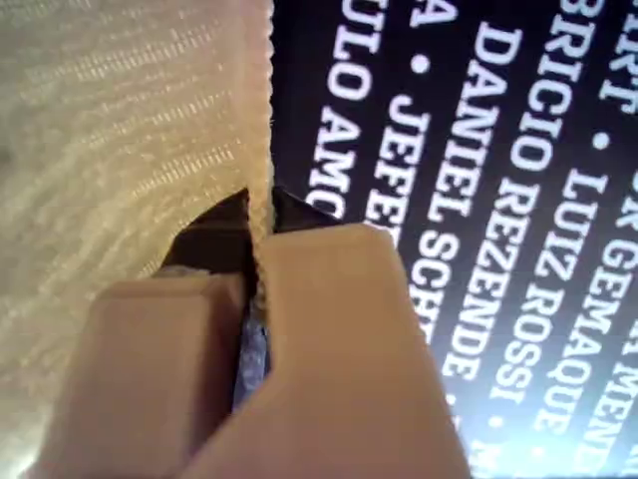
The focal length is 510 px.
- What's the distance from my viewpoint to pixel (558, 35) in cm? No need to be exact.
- 32 cm
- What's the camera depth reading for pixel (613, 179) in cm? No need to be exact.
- 35 cm
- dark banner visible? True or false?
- true
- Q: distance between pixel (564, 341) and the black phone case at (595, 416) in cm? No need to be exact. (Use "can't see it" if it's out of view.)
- can't see it
